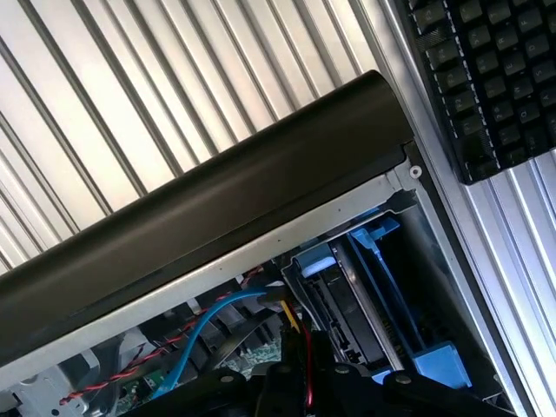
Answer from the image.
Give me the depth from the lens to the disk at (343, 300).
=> I'd say 17.0 cm.
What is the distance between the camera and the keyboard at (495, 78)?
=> I'd say 25.4 cm.
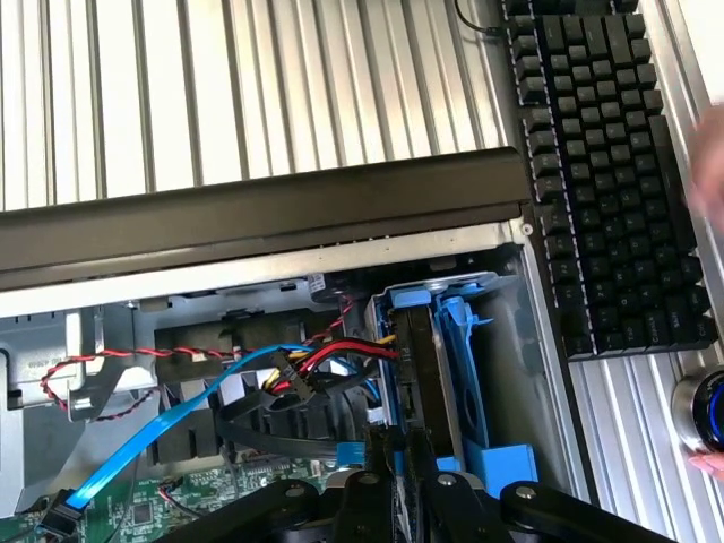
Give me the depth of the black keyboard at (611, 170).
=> I'd say 35.6 cm.
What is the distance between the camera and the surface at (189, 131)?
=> I'd say 37.8 cm.
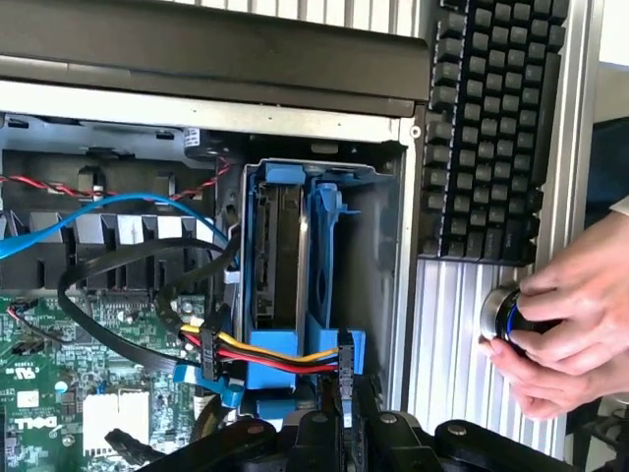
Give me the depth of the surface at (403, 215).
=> I'd say 16.8 cm.
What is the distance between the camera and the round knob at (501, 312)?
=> I'd say 35.8 cm.
